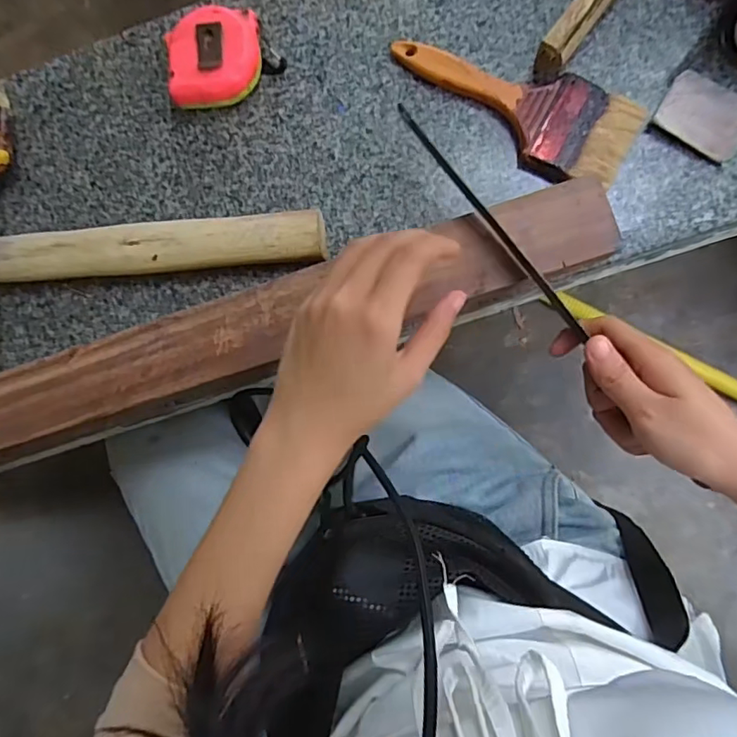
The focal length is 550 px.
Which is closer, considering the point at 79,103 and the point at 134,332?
the point at 134,332

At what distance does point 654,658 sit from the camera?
0.297 m

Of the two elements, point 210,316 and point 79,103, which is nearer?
point 210,316

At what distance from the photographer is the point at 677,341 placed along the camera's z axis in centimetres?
97.2

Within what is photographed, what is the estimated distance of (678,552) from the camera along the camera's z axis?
91.4cm

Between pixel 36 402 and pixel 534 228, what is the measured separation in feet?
1.211

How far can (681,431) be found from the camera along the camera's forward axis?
0.302m

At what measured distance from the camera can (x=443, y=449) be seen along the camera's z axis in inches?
17.37

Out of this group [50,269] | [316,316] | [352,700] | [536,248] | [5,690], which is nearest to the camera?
[316,316]

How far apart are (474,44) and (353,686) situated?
0.451m

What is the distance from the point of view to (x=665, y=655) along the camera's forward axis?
0.300 m

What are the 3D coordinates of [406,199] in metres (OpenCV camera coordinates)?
(0.028, -0.126, 0.413)

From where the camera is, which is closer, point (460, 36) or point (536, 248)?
point (536, 248)

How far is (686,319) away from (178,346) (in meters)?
0.899

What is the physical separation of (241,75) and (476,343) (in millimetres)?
680

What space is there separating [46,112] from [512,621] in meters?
0.508

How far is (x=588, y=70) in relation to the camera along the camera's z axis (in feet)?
1.330

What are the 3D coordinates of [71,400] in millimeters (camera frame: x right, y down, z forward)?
(-212, 23, 389)

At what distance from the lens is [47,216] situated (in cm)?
43.8

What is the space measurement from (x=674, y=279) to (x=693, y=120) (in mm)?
632

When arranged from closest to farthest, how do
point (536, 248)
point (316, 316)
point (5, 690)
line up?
1. point (316, 316)
2. point (536, 248)
3. point (5, 690)

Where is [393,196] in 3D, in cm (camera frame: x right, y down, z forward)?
(1.9, -12.9, 41.3)

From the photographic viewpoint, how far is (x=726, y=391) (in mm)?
947
